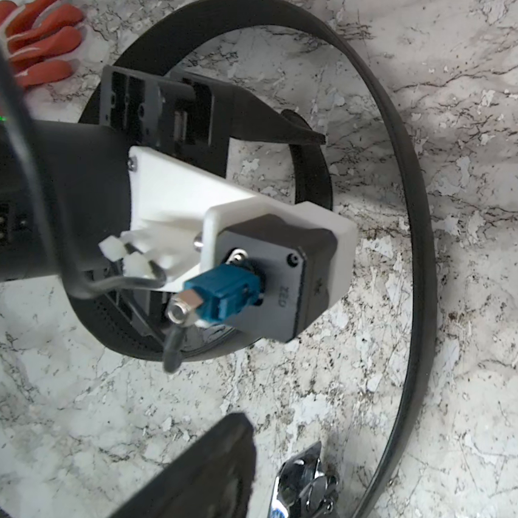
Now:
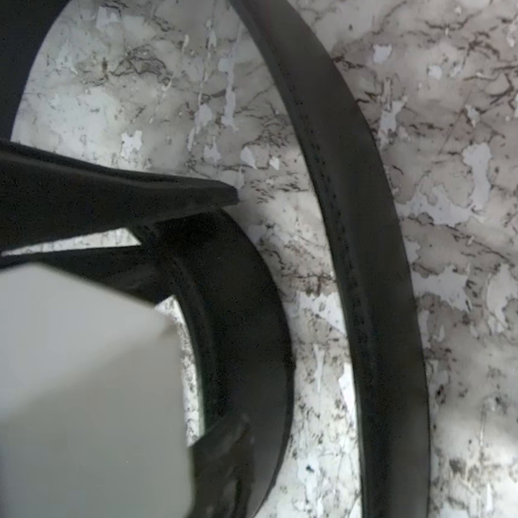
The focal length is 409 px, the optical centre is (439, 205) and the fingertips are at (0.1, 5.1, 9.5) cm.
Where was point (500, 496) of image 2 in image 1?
[475, 326]
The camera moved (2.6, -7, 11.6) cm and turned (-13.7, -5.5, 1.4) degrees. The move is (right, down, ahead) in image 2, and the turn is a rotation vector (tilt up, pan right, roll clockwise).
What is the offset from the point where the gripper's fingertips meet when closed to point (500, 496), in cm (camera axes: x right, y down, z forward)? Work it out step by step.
Same point in image 1: (475, 326)
Lens distortion: small
With the camera's turn undone = (475, 326) rotated by (13.7, 5.5, -1.4) degrees = (515, 224)
Disparity in y = 224 - 496 = -272 px
Pixels from centre = 224 - 205 = 19 px
Depth = (focal length × move down - pixels from centre × move ahead) / disparity = (409 × (-7) - 19 × 11.6) / (-272) = (-2863 - 220.4) / (-272) = -3083.4 / (-272) = 11.3 cm
Right of the camera ≈ 1.7 cm
Down from the camera ≈ 7.5 cm
From the fingertips = (right, down, depth) - fingertips = (1.7, 7.5, 11.3) - (0.1, 5.1, 9.5) = (1.6, 2.4, 1.8) cm
Between the fingers? no
